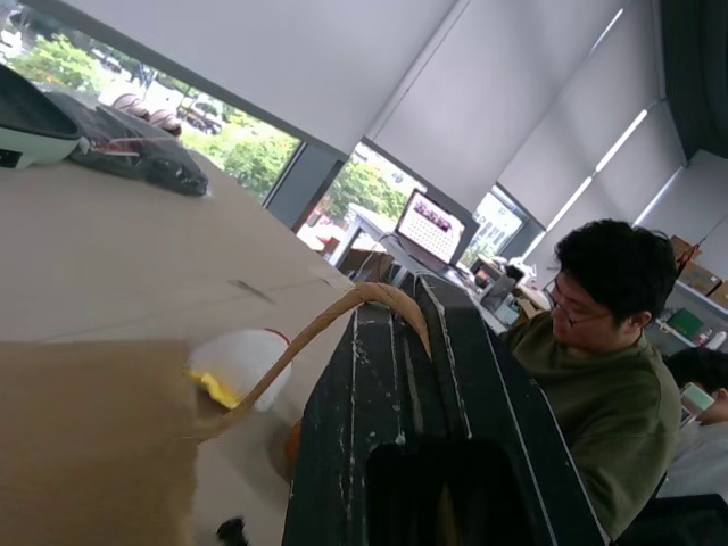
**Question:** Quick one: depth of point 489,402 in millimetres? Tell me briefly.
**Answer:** 59 mm from the camera.

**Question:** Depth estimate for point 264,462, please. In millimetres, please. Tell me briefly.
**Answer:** It's roughly 310 mm from the lens.

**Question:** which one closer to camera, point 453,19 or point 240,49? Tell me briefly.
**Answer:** Point 240,49 is the nearer one.

